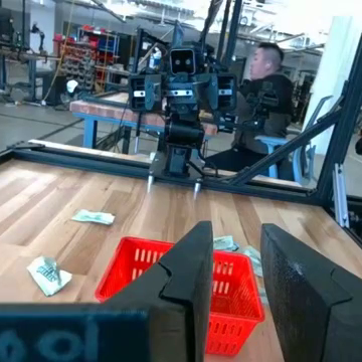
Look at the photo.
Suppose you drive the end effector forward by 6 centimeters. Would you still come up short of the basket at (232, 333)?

Yes

